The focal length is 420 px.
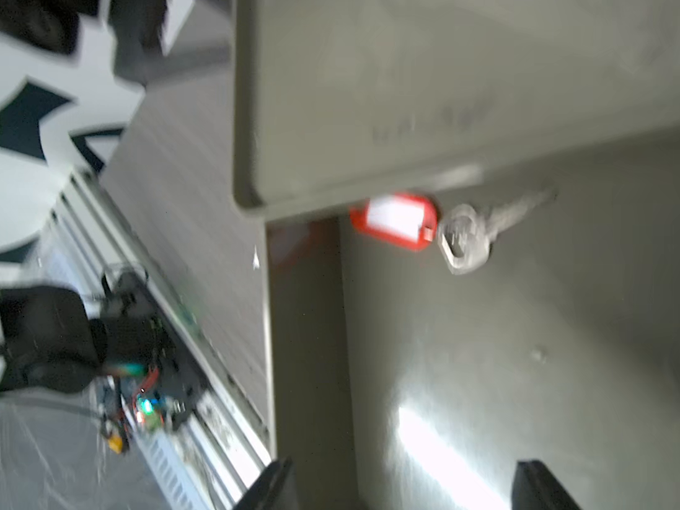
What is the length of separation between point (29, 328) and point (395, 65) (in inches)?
16.35

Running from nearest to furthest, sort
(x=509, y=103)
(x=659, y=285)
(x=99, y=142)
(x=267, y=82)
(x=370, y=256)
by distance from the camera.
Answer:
1. (x=509, y=103)
2. (x=659, y=285)
3. (x=267, y=82)
4. (x=370, y=256)
5. (x=99, y=142)

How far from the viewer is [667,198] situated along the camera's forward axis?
0.428 feet

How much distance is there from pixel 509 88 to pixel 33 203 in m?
0.742

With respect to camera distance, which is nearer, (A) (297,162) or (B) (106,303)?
(A) (297,162)

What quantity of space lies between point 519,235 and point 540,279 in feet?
0.062

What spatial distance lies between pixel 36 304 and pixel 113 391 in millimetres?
128

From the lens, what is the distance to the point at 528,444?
163 millimetres

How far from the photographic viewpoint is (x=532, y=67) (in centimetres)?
11.0

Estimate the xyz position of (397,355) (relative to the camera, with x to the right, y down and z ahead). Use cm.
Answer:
(2.9, 4.4, 19.8)

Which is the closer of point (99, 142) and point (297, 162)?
point (297, 162)

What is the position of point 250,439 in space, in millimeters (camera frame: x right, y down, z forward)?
(-82, 167, 436)

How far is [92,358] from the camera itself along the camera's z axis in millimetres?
453

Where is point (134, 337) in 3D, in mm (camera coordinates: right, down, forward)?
(-214, 82, 503)

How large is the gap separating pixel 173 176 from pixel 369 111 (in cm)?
48.0

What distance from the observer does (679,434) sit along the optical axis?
133 mm

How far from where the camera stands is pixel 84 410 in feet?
1.920

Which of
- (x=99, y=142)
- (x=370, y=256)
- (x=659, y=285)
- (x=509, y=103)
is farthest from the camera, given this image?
(x=99, y=142)

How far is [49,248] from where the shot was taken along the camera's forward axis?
0.700 m

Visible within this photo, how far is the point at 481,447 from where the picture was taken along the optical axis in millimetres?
174

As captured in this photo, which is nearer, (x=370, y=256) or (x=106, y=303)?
(x=370, y=256)

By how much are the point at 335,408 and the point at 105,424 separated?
442mm

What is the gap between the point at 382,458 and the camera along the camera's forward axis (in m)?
0.201
